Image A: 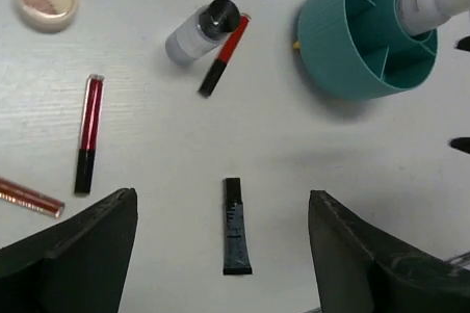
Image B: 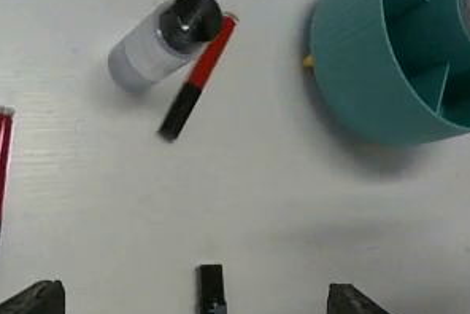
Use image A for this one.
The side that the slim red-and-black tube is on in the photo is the left.
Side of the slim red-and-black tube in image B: left.
